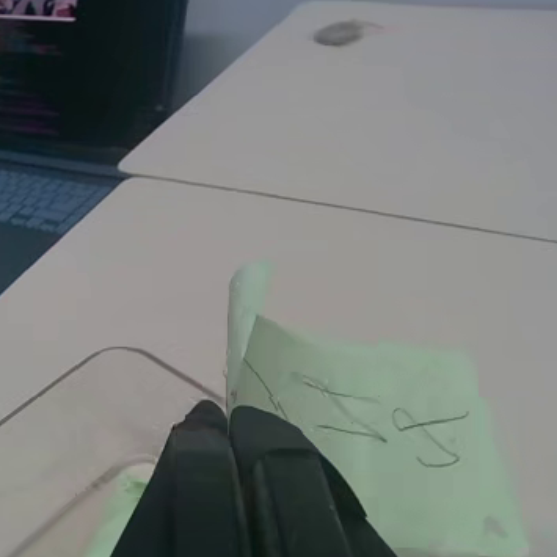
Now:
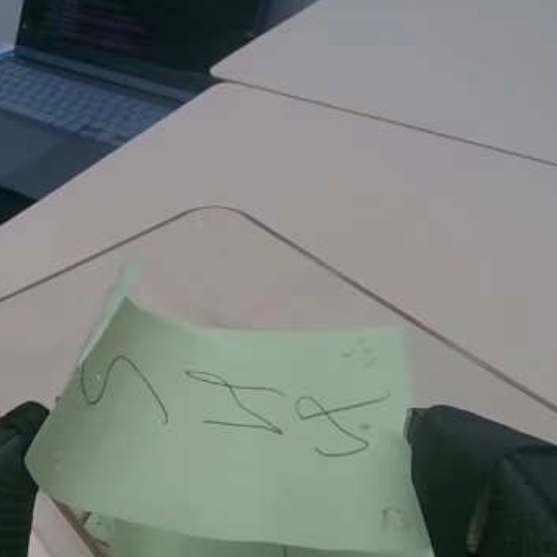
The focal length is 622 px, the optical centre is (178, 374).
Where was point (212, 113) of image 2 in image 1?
[125, 208]
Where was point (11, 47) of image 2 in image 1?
out of view
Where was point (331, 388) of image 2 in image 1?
hidden
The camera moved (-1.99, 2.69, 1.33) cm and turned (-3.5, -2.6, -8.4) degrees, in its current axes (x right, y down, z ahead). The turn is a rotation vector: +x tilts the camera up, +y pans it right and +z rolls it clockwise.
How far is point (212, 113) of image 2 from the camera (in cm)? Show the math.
Match in image 1: (125, 208)
Lens distortion: small
Corrected for the turn = (125, 208) rotated by (3.5, 2.6, 8.4) degrees = (181, 163)
Parallax in y = 163 − 113 = 50 px
Pixels from centre = 163 − 374 = -211 px
Depth = (focal length × move down − pixels from centre × move ahead) ÷ parallax = (622 × 2.69 − (-211) × 1.33) ÷ 50 = (1673.18 − (-280.63)) ÷ 50 = 1953.81 ÷ 50 = 39.1 cm
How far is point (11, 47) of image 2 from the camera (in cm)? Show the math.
Match in image 1: out of view, so can't triangulate
Estimated depth ≈ 85.6 cm
